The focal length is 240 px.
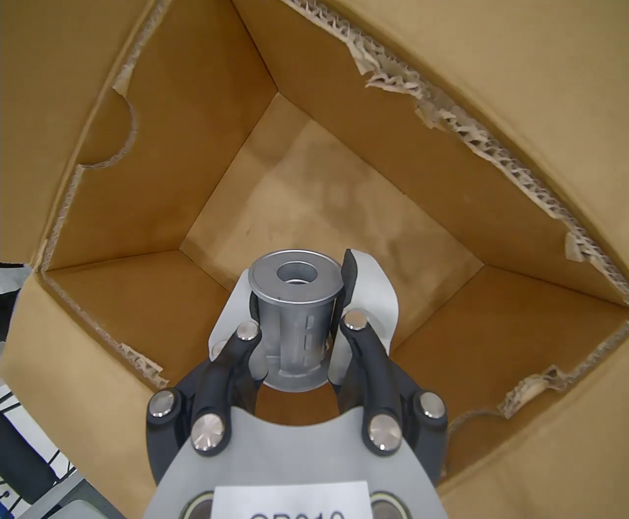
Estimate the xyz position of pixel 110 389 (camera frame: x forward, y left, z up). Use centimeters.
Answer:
(15.6, 13.6, -9.0)

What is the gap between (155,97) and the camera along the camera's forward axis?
147 millimetres

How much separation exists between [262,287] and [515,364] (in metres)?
0.16

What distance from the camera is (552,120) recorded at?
0.09 metres

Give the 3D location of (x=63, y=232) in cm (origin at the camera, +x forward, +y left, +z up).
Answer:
(15.4, 16.9, 1.7)

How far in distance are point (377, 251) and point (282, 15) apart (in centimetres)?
21.2

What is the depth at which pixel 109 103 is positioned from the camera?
129 millimetres

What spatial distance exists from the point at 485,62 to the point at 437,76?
0.02 metres

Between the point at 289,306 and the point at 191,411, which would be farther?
the point at 289,306

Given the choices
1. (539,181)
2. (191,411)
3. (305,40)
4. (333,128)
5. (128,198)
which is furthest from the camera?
(333,128)

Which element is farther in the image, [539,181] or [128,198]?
[128,198]

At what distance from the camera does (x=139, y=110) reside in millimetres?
145

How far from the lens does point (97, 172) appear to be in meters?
0.15

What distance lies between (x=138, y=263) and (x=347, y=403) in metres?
0.24

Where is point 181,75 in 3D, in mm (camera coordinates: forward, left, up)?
(151, 85, 120)

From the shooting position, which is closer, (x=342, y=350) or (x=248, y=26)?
(x=342, y=350)

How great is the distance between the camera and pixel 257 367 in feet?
0.29

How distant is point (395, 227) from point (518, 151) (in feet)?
0.53

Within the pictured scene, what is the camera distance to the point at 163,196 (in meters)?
0.21

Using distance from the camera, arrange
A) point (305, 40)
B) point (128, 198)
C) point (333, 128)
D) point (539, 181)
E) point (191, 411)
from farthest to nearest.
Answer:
point (333, 128) → point (128, 198) → point (305, 40) → point (539, 181) → point (191, 411)

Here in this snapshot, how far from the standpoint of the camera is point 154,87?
0.467 ft

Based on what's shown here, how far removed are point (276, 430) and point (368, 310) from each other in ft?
0.17

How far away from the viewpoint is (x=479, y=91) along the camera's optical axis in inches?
3.68
